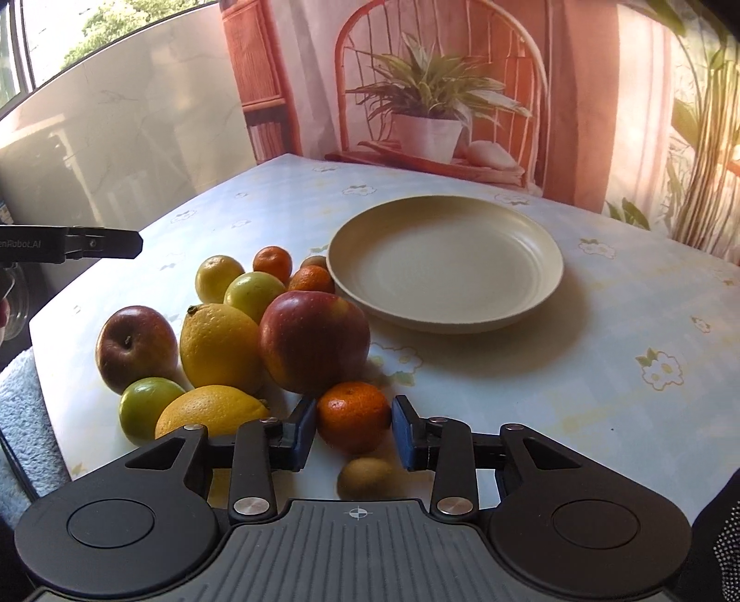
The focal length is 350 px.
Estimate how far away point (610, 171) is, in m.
0.39
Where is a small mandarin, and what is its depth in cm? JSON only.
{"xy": [354, 416], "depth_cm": 13.4}
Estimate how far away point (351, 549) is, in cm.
4.7
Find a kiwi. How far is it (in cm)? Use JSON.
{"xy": [366, 477], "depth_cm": 14.4}
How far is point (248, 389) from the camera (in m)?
0.20
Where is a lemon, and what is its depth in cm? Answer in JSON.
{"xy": [211, 412], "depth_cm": 14.9}
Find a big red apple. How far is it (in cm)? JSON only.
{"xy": [315, 341], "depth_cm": 17.3}
